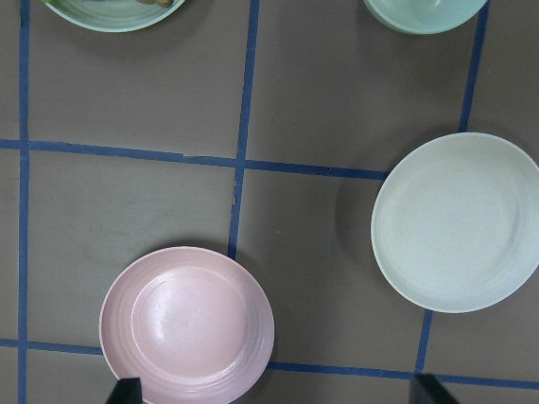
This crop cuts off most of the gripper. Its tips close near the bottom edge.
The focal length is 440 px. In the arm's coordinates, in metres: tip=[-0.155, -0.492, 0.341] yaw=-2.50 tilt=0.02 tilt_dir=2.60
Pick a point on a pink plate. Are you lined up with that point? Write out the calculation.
Pink plate: pixel (186, 322)
Spot straight below the gripper: (249, 238)
Offset right in the picture ~ -0.076 m
Offset up in the picture ~ -0.100 m
Picture right, in the arm's axes = (cos(yaw), sin(yaw)) = (cos(-2.50), sin(-2.50)) = (-0.801, -0.598)
Picture up, in the arm's axes = (-sin(yaw), cos(yaw)) = (0.598, -0.801)
Move = offset right * picture right + offset up * picture up = -0.076 * (-0.801, -0.598) + (-0.100) * (0.598, -0.801) = (0.001, 0.126) m
Goal = tip + move = (-0.155, -0.492) + (0.001, 0.126) = (-0.154, -0.366) m
Distance to move = sqrt(0.001**2 + 0.126**2) = 0.126 m
Lined up (within 0.02 m)? 0.126 >= 0.02, so no
